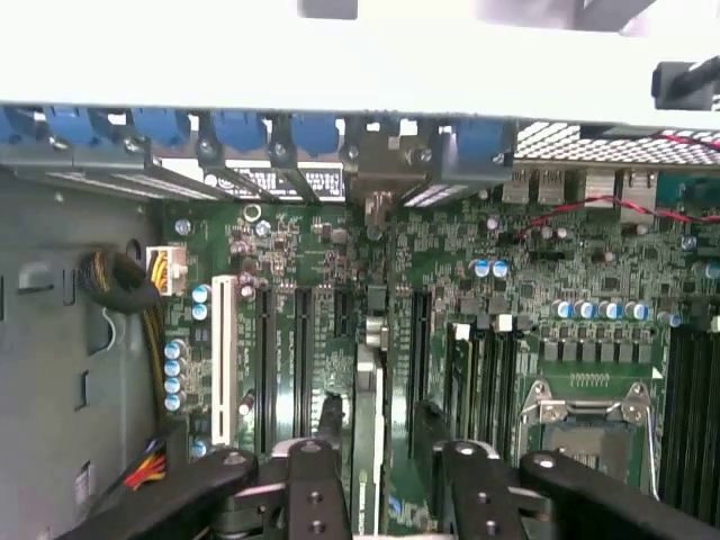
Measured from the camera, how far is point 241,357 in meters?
0.235

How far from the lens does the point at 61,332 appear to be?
0.537 feet

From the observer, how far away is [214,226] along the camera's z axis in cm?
23.1

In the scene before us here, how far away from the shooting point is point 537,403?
240 mm

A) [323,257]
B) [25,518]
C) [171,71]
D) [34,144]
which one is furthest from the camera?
[323,257]

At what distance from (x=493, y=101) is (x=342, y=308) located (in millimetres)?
162

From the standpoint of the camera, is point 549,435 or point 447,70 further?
point 549,435

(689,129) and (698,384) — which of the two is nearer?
(689,129)

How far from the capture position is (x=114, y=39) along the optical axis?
7.9 centimetres

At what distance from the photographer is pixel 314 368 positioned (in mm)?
237

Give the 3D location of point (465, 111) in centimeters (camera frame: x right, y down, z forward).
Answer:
(2.0, -3.1, 8.2)

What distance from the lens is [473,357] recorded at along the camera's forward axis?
237 mm

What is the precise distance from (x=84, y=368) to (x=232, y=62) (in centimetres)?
15.3

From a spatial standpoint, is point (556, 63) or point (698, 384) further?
point (698, 384)

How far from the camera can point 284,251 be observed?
0.765 feet

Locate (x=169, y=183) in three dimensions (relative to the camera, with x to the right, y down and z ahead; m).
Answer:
(-0.070, -0.034, 0.163)

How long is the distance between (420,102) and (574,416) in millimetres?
220

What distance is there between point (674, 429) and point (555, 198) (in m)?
0.148

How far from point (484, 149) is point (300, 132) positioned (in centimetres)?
4.8

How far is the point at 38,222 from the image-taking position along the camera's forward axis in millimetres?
149

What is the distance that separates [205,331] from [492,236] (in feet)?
0.522

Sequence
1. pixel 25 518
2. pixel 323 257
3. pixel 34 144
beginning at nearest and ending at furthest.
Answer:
pixel 34 144 < pixel 25 518 < pixel 323 257

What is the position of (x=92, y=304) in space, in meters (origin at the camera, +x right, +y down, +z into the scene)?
(-0.111, 0.012, 0.183)
